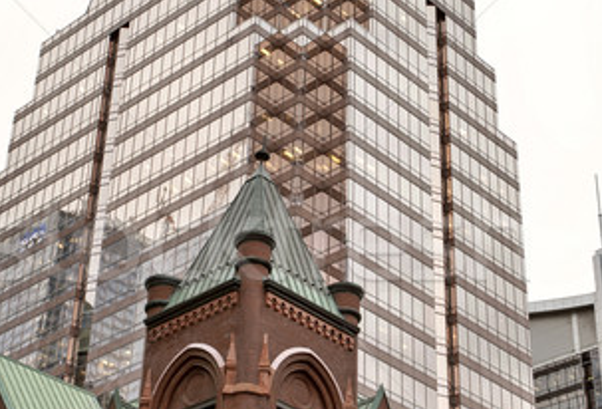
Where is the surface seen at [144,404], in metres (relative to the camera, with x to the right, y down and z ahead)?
(-5.76, 7.33, 47.99)

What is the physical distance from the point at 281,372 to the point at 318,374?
78.0 inches

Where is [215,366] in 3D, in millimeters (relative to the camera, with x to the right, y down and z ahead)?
(-3041, 5763, 46657)

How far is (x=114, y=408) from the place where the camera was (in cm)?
5157

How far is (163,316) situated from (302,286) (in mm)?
5399

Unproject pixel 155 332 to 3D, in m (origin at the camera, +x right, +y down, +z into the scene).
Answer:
(-5.53, 4.89, 49.94)

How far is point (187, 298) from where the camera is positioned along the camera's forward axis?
161 feet

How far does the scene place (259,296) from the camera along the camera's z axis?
47247 mm

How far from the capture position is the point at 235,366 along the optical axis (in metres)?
45.9

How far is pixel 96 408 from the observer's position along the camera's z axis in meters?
60.1

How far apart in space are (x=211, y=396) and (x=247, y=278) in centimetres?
438

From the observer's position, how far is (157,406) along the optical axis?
48.0 meters

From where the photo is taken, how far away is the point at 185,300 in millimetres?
48830

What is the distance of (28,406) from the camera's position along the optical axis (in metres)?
55.9

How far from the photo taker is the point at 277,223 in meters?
52.8

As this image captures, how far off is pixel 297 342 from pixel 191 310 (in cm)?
415
